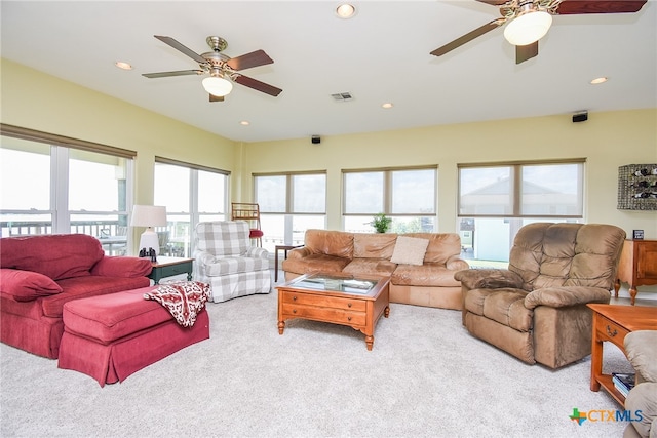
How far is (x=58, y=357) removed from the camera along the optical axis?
83.0 inches

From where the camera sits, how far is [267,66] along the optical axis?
2807 mm

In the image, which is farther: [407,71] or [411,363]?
[407,71]

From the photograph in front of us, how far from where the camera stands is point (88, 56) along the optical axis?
106 inches

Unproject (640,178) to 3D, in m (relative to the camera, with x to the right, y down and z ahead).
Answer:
(4.05, -0.52, 3.63)

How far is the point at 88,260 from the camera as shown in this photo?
2766 mm

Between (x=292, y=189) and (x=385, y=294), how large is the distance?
3506mm

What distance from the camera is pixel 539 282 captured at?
2.56 m

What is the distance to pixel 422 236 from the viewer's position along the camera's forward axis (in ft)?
13.6

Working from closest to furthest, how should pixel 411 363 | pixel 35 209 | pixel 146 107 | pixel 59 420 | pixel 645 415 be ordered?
pixel 645 415 → pixel 59 420 → pixel 411 363 → pixel 35 209 → pixel 146 107

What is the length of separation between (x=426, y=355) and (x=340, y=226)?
11.1 feet

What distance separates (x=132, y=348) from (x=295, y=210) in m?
4.06

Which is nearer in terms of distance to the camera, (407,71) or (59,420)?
(59,420)

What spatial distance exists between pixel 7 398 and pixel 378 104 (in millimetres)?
4278

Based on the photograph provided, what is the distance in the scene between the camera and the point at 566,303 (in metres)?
1.90

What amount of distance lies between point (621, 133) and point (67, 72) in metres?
6.96

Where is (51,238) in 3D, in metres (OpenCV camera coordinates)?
(-2.60, 0.18, 2.62)

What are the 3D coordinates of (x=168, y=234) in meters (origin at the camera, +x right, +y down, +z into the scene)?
(-2.68, 0.26, 4.69)

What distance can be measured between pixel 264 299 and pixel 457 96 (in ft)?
11.8

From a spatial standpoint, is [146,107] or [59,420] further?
[146,107]

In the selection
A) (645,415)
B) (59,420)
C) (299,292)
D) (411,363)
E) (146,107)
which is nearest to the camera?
(645,415)

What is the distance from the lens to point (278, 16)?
6.93 ft

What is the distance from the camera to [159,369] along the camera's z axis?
1994mm
